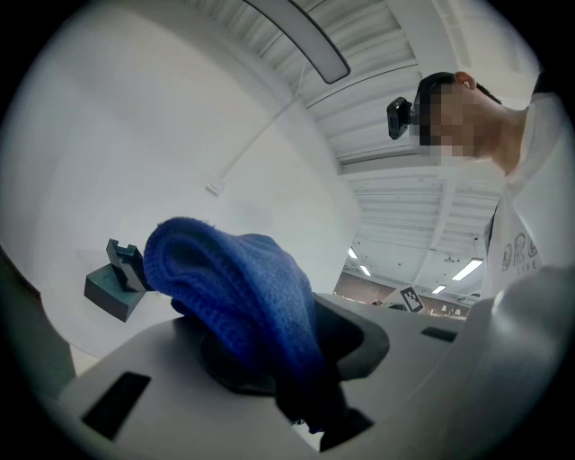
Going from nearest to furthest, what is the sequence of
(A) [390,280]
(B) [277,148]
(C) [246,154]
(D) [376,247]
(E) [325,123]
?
(C) [246,154] < (B) [277,148] < (E) [325,123] < (D) [376,247] < (A) [390,280]

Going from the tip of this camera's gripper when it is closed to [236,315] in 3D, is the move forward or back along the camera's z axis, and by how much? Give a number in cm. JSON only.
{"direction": "back", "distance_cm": 4.9}

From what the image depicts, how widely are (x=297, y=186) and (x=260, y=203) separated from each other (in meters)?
0.40

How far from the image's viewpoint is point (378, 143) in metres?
1.12

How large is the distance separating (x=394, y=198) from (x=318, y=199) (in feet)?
3.85

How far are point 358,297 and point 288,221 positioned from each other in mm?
5462

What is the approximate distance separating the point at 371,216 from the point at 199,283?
2563 millimetres

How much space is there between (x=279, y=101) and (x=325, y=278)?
1.94m

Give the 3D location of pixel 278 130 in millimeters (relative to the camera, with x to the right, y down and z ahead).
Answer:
(-77, -785, 956)

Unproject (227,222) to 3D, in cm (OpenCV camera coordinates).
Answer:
(-37.6, -3.4, 81.0)

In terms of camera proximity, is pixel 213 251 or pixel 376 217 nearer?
pixel 213 251

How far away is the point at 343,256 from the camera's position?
6.139 ft

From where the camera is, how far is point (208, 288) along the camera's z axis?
62 millimetres

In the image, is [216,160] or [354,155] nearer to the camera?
[216,160]

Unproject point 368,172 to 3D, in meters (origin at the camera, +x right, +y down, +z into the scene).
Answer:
(0.899, -0.620, 1.311)

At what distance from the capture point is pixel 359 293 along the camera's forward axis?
482.2 cm

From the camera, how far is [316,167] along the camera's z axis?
1289 mm

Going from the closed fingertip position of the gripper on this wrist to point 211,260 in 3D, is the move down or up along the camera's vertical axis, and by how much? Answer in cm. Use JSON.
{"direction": "up", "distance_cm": 3.6}

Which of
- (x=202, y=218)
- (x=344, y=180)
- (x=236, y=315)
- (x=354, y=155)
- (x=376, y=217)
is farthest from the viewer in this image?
(x=376, y=217)

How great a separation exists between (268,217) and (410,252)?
3.22 m

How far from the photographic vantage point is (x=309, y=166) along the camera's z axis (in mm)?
1224

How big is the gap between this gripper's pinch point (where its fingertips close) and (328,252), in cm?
156.1

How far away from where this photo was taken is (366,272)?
168.95 inches

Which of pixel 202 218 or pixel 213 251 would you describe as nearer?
pixel 213 251

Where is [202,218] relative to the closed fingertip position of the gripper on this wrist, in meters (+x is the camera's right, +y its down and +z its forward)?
(-0.501, -0.106, 0.600)

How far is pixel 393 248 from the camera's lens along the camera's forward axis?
102.02 inches

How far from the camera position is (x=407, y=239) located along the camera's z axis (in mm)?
2089
